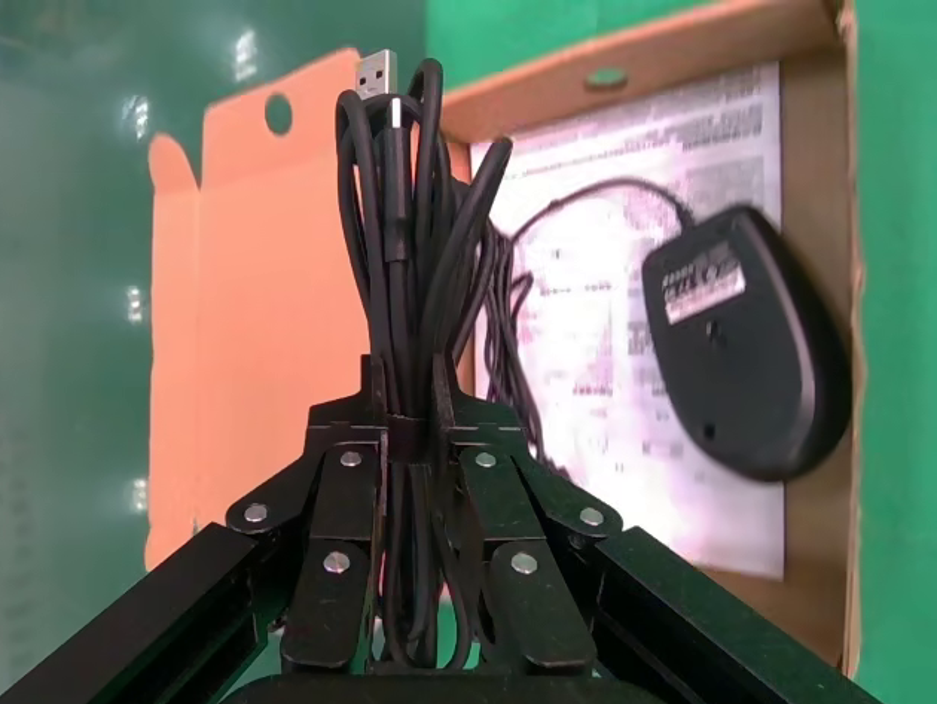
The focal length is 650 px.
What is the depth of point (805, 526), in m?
0.248
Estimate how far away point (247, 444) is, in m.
0.467
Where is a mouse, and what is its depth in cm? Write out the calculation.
Pixel: (741, 343)
Endpoints: (688, 224), (804, 473)
Apparent size = sqrt((804 - 688)^2 + (473 - 224)^2) = 275 px
True size: about 10.5 cm
Distance from the camera = focal length * true size / apparent size = 650 * 10.5 / 275 = 24.8 cm
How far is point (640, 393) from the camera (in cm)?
28.7
